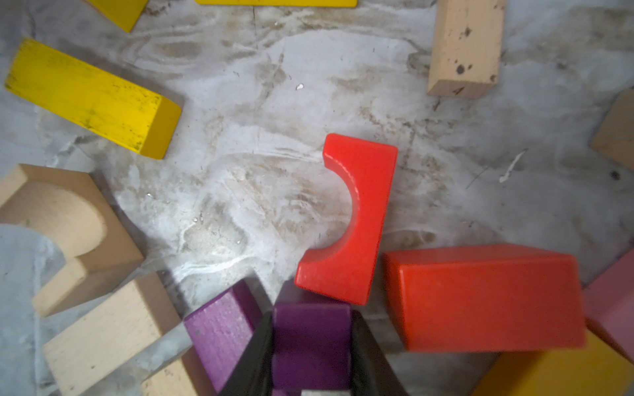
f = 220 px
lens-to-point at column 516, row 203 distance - 10.5 centimetres
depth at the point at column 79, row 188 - 11.6 centimetres
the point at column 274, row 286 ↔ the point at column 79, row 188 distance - 11.3 centimetres
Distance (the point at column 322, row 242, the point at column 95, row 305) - 13.2 centimetres
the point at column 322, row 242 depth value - 11.3 centimetres
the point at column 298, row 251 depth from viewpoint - 11.4 centimetres
